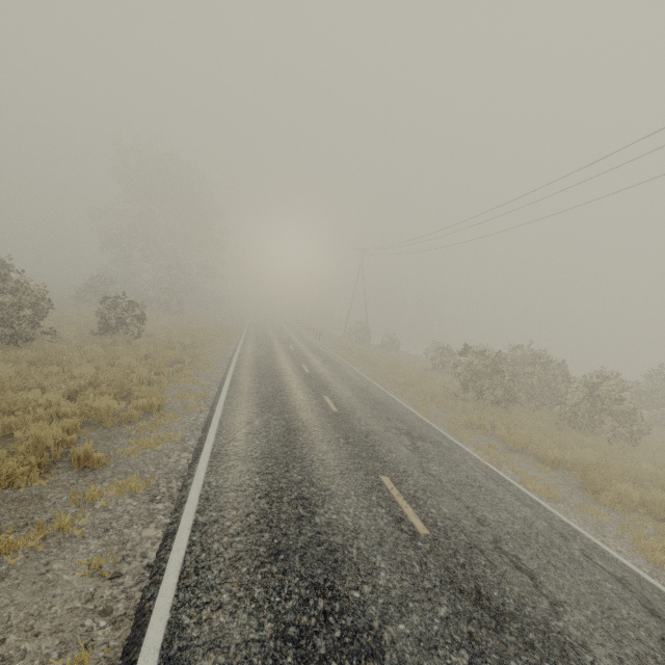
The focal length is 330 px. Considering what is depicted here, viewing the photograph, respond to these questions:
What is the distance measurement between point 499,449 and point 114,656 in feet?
35.8

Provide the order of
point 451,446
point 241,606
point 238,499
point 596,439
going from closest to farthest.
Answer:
1. point 241,606
2. point 238,499
3. point 451,446
4. point 596,439

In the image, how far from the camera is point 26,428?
6.67m

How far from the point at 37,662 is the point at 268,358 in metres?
15.7

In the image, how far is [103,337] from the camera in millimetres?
15781

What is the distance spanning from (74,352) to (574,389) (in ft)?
68.4

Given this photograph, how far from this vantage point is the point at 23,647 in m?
3.05

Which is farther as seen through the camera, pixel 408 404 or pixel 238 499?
pixel 408 404

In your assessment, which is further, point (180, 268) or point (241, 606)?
point (180, 268)

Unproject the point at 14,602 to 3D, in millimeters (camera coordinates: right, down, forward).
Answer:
(-3292, 2788, 3438)

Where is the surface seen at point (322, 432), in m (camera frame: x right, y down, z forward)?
(-0.26, 2.67, 8.87)

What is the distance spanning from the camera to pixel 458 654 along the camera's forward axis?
342cm

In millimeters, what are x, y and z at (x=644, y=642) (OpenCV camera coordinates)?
(3771, 3746, 4016)

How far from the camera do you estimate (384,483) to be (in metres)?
6.69

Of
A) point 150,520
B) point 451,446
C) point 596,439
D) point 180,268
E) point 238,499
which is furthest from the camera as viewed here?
point 180,268

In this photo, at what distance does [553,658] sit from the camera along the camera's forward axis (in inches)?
140

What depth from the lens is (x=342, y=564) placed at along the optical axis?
4.38 meters

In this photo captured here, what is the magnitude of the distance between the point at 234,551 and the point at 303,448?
3429mm

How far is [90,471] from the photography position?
5.88 metres

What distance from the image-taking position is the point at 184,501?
209 inches

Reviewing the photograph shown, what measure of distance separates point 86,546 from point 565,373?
19.7m

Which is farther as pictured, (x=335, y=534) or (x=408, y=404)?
(x=408, y=404)
